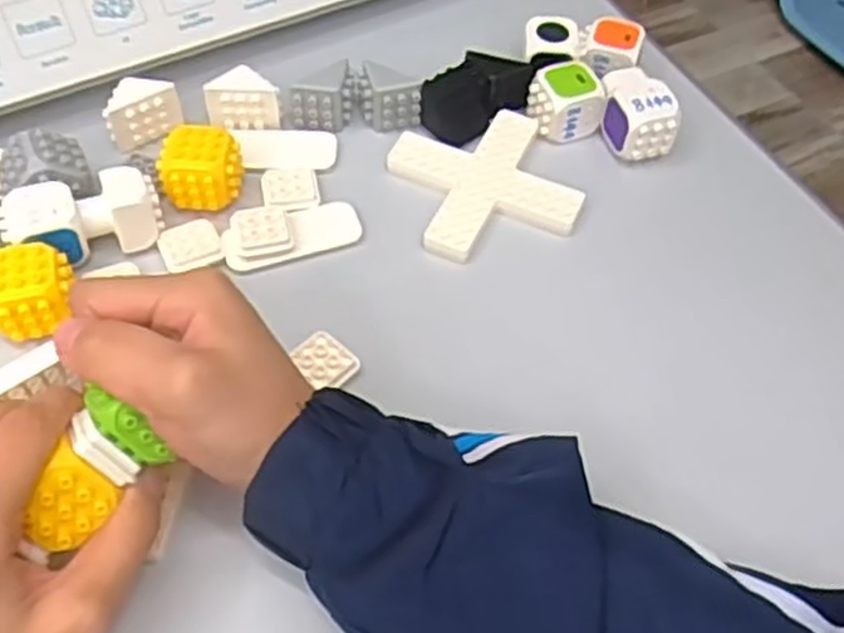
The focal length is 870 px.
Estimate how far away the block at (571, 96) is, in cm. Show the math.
Edges: (566, 61), (566, 142)
True size ≈ 4.4 cm
Apparent size = 142 - 61 = 81 px
Depth = focal length × true size / apparent size = 870 × 4.4 / 81 = 47.3 cm
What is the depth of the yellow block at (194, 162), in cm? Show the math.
Edges: (156, 170), (244, 170)
True size ≈ 4.3 cm
Apparent size = 244 - 156 = 88 px
Depth = focal length × true size / apparent size = 870 × 4.3 / 88 = 42.5 cm
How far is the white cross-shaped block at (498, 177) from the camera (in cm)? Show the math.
Edges: (422, 238), (586, 195)
True size ≈ 8.8 cm
Apparent size = √((586 - 422)² + (238 - 195)²) = 170 px
Depth = focal length × true size / apparent size = 870 × 8.8 / 170 = 45.0 cm
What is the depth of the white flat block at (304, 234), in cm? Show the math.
Edges: (224, 254), (359, 219)
True size ≈ 6.8 cm
Apparent size = √((359 - 224)² + (254 - 219)²) = 139 px
Depth = focal length × true size / apparent size = 870 × 6.8 / 139 = 42.6 cm
